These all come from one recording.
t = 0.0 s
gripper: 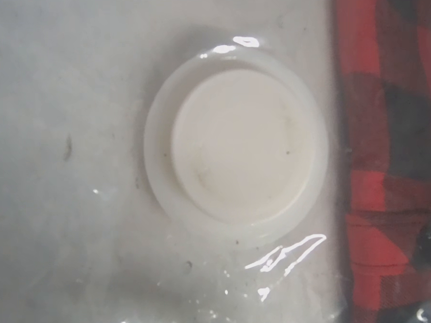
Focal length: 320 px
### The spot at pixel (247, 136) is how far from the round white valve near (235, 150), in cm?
0.6 centimeters

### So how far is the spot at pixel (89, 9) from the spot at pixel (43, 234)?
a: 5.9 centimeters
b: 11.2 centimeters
a

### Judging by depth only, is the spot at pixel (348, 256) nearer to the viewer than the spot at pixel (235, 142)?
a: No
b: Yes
a

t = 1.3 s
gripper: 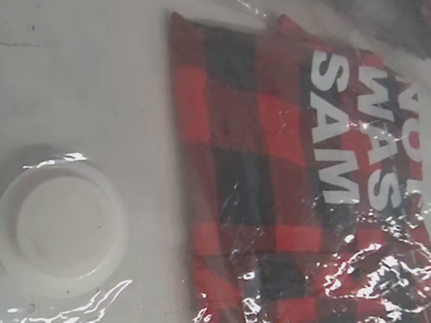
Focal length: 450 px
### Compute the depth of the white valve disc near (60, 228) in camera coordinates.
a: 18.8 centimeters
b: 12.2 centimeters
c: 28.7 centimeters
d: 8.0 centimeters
a

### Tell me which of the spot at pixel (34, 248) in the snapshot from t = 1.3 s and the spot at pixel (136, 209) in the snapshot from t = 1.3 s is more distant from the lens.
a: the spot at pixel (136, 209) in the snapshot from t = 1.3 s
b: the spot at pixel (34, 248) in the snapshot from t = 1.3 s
a

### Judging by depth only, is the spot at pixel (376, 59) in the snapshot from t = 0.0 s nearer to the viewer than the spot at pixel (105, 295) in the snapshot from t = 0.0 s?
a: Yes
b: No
b

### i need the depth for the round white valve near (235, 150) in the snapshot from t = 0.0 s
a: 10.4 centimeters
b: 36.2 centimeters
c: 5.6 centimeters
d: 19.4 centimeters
a

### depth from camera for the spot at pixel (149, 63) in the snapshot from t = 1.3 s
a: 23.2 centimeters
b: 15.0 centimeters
a

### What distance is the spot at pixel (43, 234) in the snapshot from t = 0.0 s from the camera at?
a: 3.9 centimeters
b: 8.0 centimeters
b

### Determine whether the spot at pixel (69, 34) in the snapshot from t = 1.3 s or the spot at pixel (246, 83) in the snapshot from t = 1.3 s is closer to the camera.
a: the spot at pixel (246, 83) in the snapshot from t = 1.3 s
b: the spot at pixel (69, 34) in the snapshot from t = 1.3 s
b

